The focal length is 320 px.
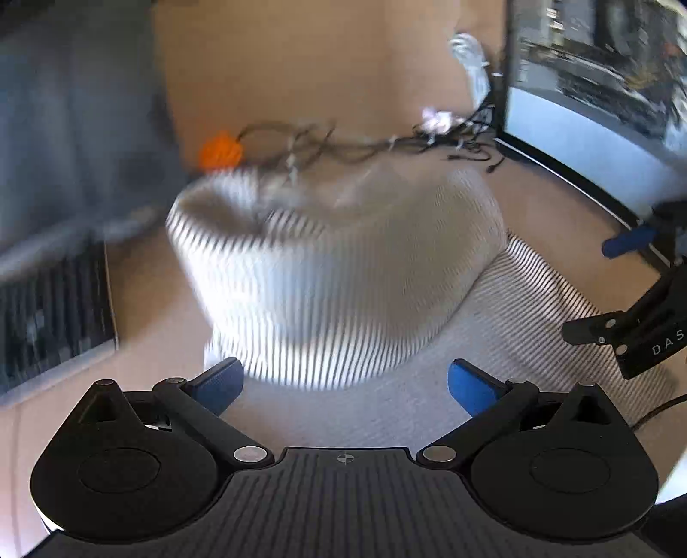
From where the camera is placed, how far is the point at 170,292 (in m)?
0.295

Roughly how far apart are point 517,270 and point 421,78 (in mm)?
346

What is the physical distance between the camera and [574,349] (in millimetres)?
209

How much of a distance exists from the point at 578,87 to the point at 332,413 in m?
0.617

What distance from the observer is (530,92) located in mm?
363

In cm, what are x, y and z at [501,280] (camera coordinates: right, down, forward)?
(14.4, -0.3, 26.8)

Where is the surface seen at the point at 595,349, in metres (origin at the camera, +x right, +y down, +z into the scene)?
(0.211, 0.055, 0.204)

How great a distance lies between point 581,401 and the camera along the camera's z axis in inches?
2.76

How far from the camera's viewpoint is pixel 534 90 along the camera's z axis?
0.379 m

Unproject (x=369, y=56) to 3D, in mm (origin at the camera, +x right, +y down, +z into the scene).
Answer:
(38, -321, 371)

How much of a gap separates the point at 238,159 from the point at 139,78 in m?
0.211

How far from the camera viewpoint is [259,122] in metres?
0.380

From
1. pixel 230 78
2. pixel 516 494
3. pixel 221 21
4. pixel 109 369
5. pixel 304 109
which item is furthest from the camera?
pixel 304 109

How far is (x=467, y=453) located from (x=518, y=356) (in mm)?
190

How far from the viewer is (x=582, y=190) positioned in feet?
1.114

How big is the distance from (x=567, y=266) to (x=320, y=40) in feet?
1.329

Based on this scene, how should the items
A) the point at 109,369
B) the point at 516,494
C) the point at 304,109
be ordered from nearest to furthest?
the point at 516,494, the point at 109,369, the point at 304,109

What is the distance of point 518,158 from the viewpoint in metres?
0.436

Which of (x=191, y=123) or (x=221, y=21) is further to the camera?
(x=191, y=123)

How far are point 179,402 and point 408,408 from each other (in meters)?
0.160

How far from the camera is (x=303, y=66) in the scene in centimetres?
35.2

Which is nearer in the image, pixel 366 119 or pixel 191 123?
pixel 191 123

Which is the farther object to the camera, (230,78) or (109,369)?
(230,78)
